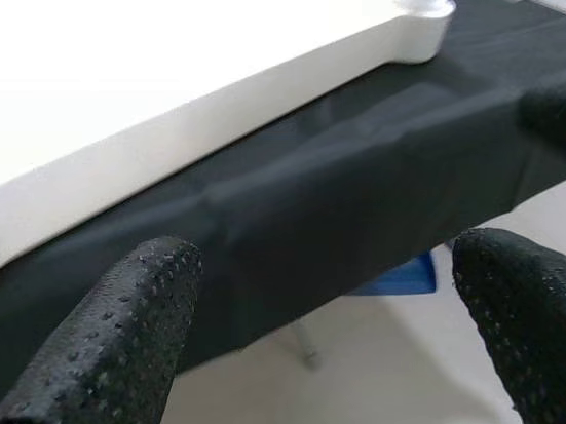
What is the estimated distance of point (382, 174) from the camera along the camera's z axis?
0.760 feet

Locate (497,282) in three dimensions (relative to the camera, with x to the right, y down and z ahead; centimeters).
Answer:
(4.4, 1.4, 8.2)

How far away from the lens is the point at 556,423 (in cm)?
6.5

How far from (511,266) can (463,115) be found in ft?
0.636

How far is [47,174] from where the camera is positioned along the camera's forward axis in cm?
17.4

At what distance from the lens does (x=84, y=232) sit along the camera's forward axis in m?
0.189

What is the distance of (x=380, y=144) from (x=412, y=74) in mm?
84

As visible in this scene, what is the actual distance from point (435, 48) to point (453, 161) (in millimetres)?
95

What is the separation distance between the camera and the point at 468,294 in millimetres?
93

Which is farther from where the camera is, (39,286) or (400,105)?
(400,105)

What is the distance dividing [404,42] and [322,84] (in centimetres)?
7.6

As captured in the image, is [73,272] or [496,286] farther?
[73,272]

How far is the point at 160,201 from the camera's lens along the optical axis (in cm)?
19.8

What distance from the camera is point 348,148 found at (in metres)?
0.224

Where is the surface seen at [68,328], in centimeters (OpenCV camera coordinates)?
(-3.2, 1.8, 6.4)

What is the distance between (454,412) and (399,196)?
2.307 ft

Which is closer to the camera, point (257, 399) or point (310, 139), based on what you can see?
point (310, 139)

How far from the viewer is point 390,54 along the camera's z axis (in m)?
0.282

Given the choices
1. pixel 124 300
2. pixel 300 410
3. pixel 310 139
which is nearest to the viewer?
pixel 124 300

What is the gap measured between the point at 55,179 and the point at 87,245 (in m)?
0.031

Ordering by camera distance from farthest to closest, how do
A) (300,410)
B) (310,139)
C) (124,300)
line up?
(300,410) > (310,139) > (124,300)

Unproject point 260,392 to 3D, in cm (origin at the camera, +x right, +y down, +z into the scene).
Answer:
(-4.3, 34.7, 79.5)

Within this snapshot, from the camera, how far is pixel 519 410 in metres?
0.076
